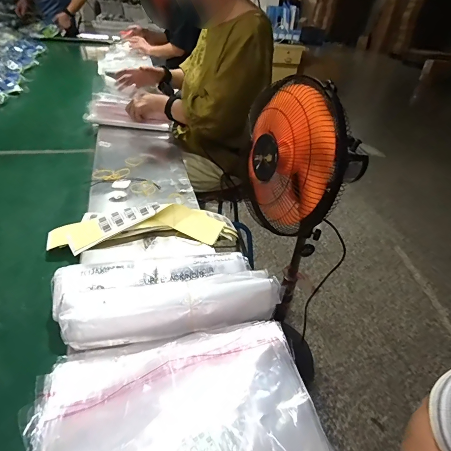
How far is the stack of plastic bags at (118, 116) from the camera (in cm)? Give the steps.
Endpoints: (83, 116), (171, 125)
True size: about 30.2 cm
Apparent size = sqrt((171 - 83)^2 + (125 - 116)^2) = 88 px
Focal length: about 320 px
Depth = focal length * true size / apparent size = 320 * 30.2 / 88 = 109.8 cm
